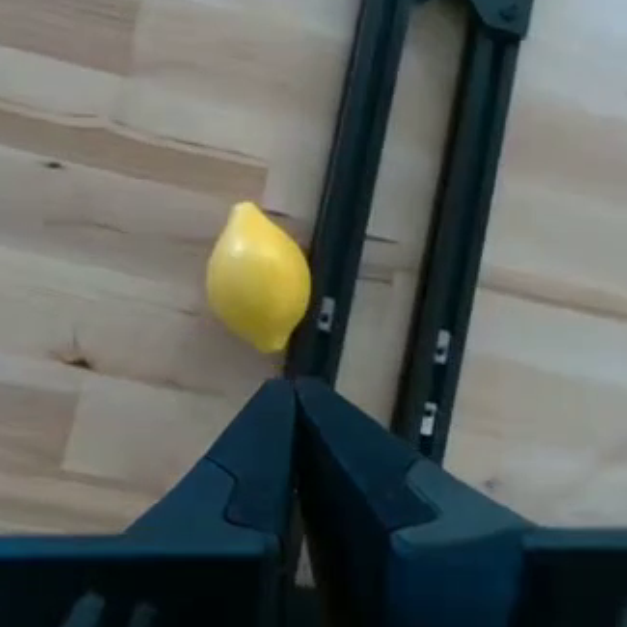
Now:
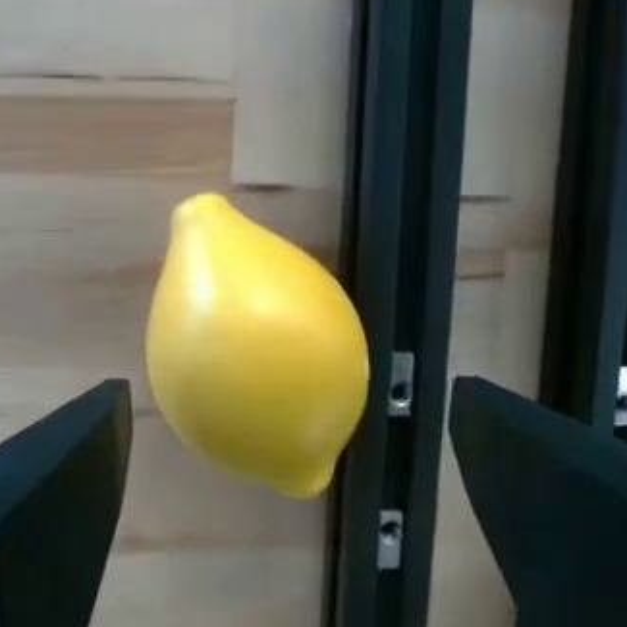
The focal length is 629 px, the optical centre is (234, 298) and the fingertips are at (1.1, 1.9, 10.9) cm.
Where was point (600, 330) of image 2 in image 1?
[431, 309]
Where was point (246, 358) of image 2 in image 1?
[253, 274]
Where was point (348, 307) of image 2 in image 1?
[304, 266]
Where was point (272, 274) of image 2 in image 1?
[272, 240]
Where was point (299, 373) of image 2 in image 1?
[276, 285]
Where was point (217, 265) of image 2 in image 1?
[247, 231]
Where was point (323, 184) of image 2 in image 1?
[304, 218]
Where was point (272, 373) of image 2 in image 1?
[264, 282]
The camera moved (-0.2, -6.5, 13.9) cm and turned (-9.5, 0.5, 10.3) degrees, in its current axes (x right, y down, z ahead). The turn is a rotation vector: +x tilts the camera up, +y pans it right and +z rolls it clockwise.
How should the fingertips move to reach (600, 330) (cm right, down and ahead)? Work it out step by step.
Same point in image 1: (431, 309)
Lens distortion: small
With the camera's turn undone = (431, 309) rotated by (9.5, -0.5, -10.3) degrees = (417, 169)
Disparity in x = 417 - 600 = -183 px
Pixels from centre = 417 - 234 = 183 px
Depth = (focal length * move right - pixels from centre * move ahead) / disparity = (629 * (-0.2) - 183 * 13.9) / (-183) = (-125.8 - 2543.7) / (-183) = -2669.5 / (-183) = 14.6 cm
Right of the camera = (x - centre x) * depth / focal length = (600 - 234) * 14.6 / 629 = 8.5 cm
Down from the camera = (y - centre y) * depth / focal length = (330 - 298) * 14.6 / 629 = 0.7 cm
From the fingertips = (right, down, depth) - fingertips = (8.5, 0.7, 14.6) - (1.1, 1.9, 10.9) = (7.4, -1.2, 3.7) cm
Would the fingertips close on that exact spot? no
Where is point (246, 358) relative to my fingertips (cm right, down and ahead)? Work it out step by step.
Same point in image 1: (253, 274)
Lens distortion: small
With the camera's turn undone = (253, 274) rotated by (9.5, -0.5, -10.3) degrees = (234, 166)
Disparity in y = 166 - 358 = -192 px
Pixels from centre = 166 - 298 = -132 px
Depth = (focal length * move down - pixels from centre * move ahead) / disparity = (629 * (-6.5) - (-132) * 13.9) / (-192) = (-4088.5 - (-1834.8)) / (-192) = -2253.7 / (-192) = 11.7 cm
Right of the camera = (x - centre x) * depth / focal length = (246 - 234) * 11.7 / 629 = 0.2 cm
Down from the camera = (y - centre y) * depth / focal length = (358 - 298) * 11.7 / 629 = 1.1 cm
From the fingertips = (right, down, depth) - fingertips = (0.2, 1.1, 11.7) - (1.1, 1.9, 10.9) = (-0.9, -0.8, 0.8) cm
Would the fingertips close on that exact spot? maybe
